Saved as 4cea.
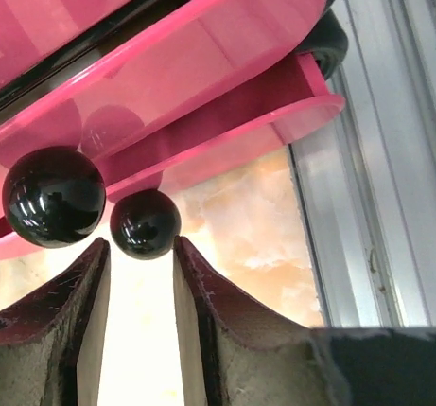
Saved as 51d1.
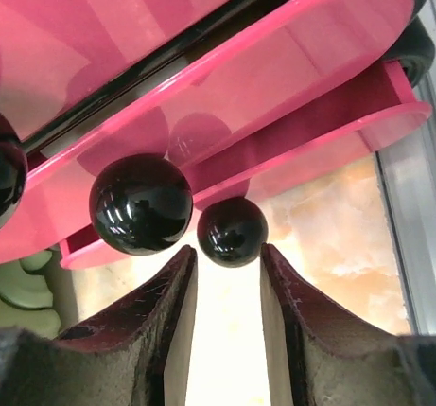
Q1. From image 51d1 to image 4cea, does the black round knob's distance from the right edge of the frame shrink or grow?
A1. Grow

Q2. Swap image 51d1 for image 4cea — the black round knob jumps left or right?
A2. Left

